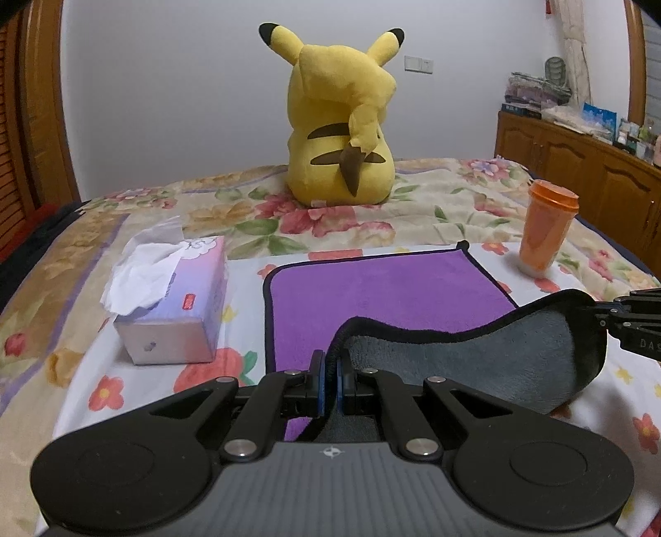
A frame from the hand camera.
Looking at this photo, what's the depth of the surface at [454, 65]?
1271 mm.

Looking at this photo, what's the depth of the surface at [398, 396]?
83 mm.

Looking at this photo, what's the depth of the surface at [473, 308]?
316 mm.

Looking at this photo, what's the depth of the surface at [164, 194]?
676 mm.

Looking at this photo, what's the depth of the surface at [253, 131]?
1325 mm.

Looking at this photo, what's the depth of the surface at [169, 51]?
972 mm.

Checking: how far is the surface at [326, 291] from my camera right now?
339 mm.

